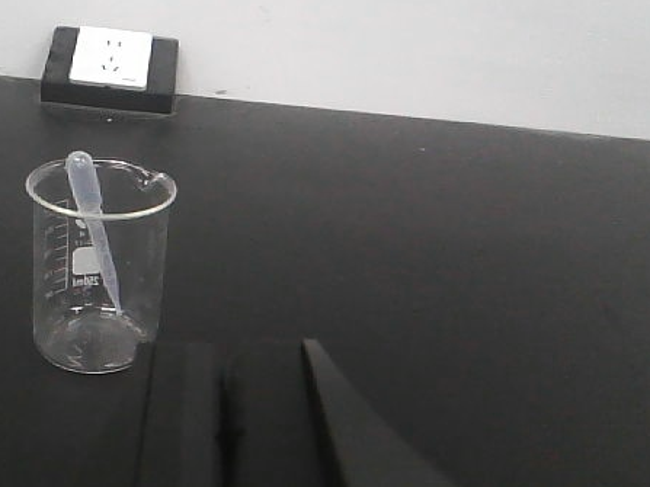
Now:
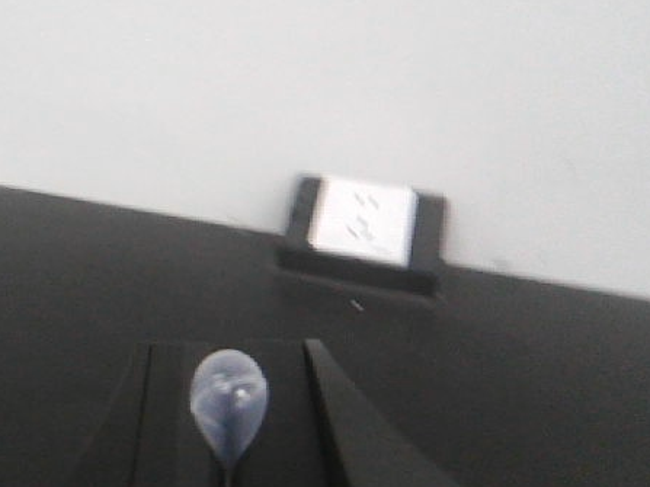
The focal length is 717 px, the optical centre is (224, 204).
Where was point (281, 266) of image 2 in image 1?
[44, 100]
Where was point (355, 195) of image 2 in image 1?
[104, 39]
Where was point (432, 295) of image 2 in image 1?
[168, 113]
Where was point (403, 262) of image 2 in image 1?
[145, 87]
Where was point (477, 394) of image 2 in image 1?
[199, 162]
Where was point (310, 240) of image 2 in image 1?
[69, 75]
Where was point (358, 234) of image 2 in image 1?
[108, 68]
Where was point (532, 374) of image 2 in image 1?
[238, 150]
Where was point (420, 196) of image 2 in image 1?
[157, 39]
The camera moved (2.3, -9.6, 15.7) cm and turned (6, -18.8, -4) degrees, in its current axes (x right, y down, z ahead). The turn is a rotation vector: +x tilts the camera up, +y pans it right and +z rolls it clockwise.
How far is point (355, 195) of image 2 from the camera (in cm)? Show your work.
Same point in image 1: (104, 39)
Lens distortion: small
With the camera's turn undone = (104, 39) rotated by (-6, 18.8, 4) degrees = (351, 117)
Shift in y = 117 − 195 = -78 px
Pixels from centre = 117 − 204 = -87 px
Depth = (focal length × move down − pixels from centre × move ahead) / shift = (717 × (-9.6) − (-87) × 15.7) / (-78) = (-6883.2 − (-1365.9)) / (-78) = -5517.3 / (-78) = 70.7 cm
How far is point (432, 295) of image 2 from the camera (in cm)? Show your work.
Same point in image 1: (168, 113)
Lens distortion: small
With the camera's turn undone = (168, 113) rotated by (-6, 18.8, 4) degrees = (411, 192)
Shift in y = 192 − 295 = -103 px
Pixels from centre = 192 − 204 = -12 px
Depth = (focal length × move down − pixels from centre × move ahead) / shift = (717 × (-9.6) − (-12) × 15.7) / (-103) = (-6883.2 − (-188.4)) / (-103) = -6694.8 / (-103) = 65.0 cm
